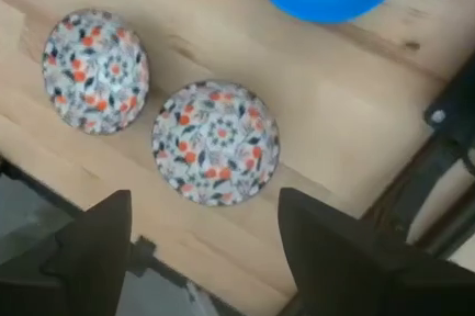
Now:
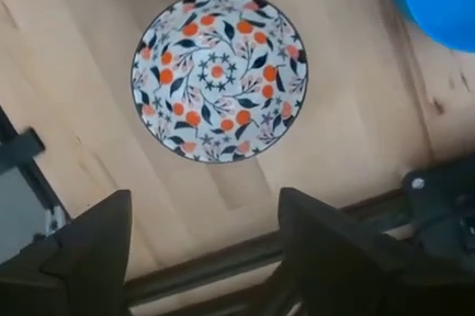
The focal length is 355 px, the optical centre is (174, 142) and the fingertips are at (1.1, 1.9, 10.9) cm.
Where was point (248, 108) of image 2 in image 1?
[256, 144]
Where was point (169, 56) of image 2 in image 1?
[183, 143]
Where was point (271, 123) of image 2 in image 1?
[270, 147]
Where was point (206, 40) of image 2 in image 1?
[200, 118]
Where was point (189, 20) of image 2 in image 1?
[177, 116]
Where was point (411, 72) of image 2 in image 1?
[364, 37]
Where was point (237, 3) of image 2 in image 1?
[192, 91]
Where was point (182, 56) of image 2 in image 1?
[193, 137]
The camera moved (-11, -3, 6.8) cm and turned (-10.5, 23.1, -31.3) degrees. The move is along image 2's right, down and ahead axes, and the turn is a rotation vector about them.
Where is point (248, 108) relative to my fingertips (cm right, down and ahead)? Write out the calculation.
Same point in image 1: (256, 144)
Lens distortion: small
Without the rotation = (256, 144) rotated by (10.5, -23.1, 31.3) degrees = (122, 85)
Disparity in x = 122 - 248 = -126 px
Pixels from centre = 122 - 174 = -52 px
Depth = (focal length * move right - pixels from centre * move ahead) / disparity = (355 * (-11) - (-52) * 6.8) / (-126) = (-3905 - (-353.6)) / (-126) = -3551.4 / (-126) = 28.2 cm
Right of the camera = (x - centre x) * depth / focal length = (248 - 174) * 28.2 / 355 = 5.9 cm
Down from the camera = (y - centre y) * depth / focal length = (108 - 142) * 28.2 / 355 = -2.7 cm
From the fingertips = (right, down, depth) - fingertips = (5.9, -2.7, 28.2) - (1.1, 1.9, 10.9) = (4.8, -4.6, 17.3) cm
Between the fingers? no
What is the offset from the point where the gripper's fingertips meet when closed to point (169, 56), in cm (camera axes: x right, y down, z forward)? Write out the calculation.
Same point in image 1: (183, 143)
Lens distortion: small
Without the rotation = (183, 143) rotated by (10.5, -23.1, 31.3) degrees = (56, 41)
Disparity in x = 56 - 169 = -113 px
Pixels from centre = 56 - 174 = -118 px
Depth = (focal length * move right - pixels from centre * move ahead) / disparity = (355 * (-11) - (-118) * 6.8) / (-113) = (-3905 - (-802.4)) / (-113) = -3102.6 / (-113) = 27.5 cm
Right of the camera = (x - centre x) * depth / focal length = (169 - 174) * 27.5 / 355 = -0.4 cm
Down from the camera = (y - centre y) * depth / focal length = (56 - 142) * 27.5 / 355 = -6.7 cm
From the fingertips = (right, down, depth) - fingertips = (-0.4, -6.7, 27.5) - (1.1, 1.9, 10.9) = (-1.5, -8.6, 16.6) cm
Between the fingers? no
